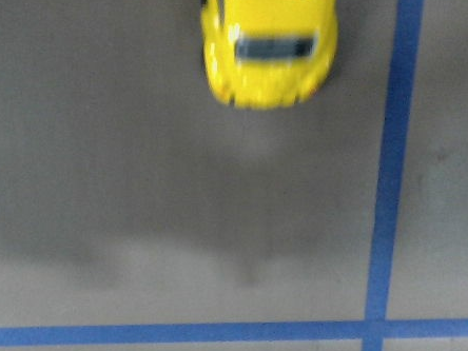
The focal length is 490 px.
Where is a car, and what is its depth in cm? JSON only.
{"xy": [269, 21], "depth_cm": 15.0}
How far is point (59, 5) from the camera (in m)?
0.184
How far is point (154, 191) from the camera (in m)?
0.208
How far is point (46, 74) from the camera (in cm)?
19.2
